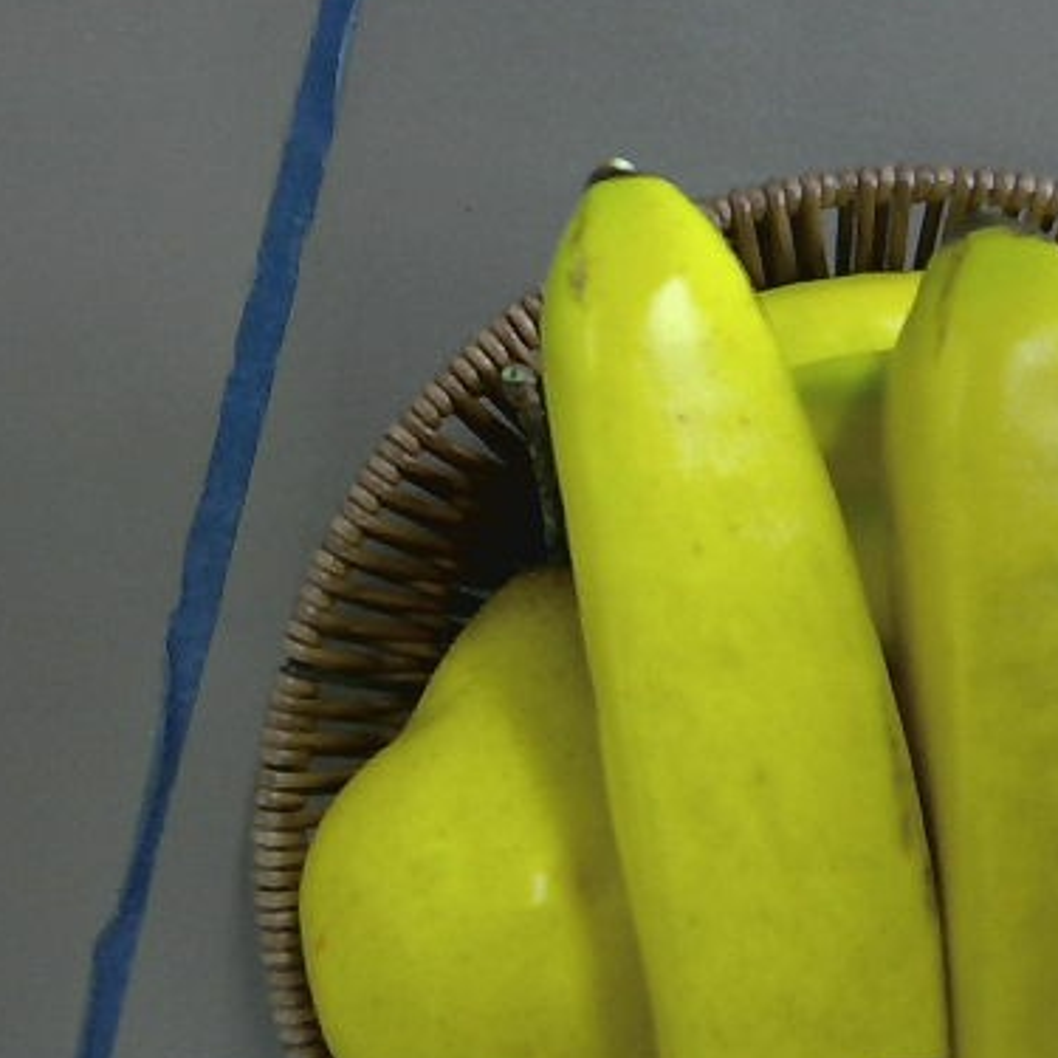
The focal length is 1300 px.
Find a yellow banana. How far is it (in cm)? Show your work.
Location: (757, 765)
Edge pixels: (588, 663), (865, 608)
Apparent span = √((865 − 588)² + (663 − 608)²) = 282 px
Actual span ≈ 3.5 cm
Distance from the camera = focal length × actual span ÷ apparent span = 1300 × 3.5 ÷ 282 = 16.1 cm
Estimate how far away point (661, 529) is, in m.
0.16
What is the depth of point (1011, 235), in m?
0.17
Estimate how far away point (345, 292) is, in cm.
28.0
